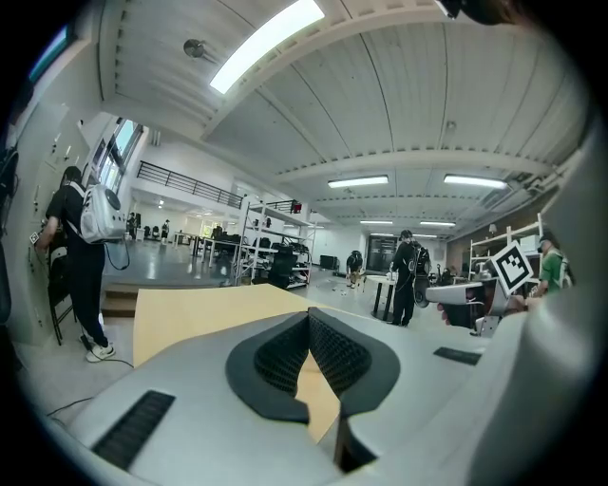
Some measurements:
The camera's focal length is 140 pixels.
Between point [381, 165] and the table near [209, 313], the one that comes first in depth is the table near [209, 313].
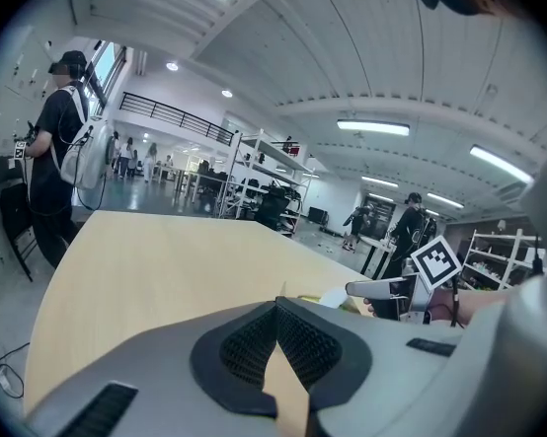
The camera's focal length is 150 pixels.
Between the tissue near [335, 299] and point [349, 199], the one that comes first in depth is the tissue near [335, 299].
